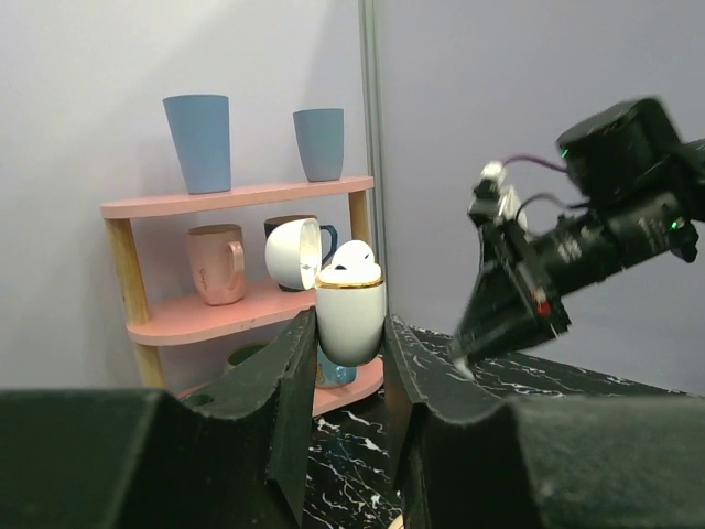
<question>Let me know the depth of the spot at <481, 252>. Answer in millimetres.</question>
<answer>374 millimetres</answer>
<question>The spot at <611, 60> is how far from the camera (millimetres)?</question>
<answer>671 millimetres</answer>
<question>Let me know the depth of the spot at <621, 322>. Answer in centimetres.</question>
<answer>76 centimetres</answer>
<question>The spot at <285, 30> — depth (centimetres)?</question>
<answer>82 centimetres</answer>
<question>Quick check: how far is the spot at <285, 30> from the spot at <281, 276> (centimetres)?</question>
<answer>83 centimetres</answer>
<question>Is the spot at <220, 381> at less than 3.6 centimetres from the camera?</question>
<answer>no</answer>
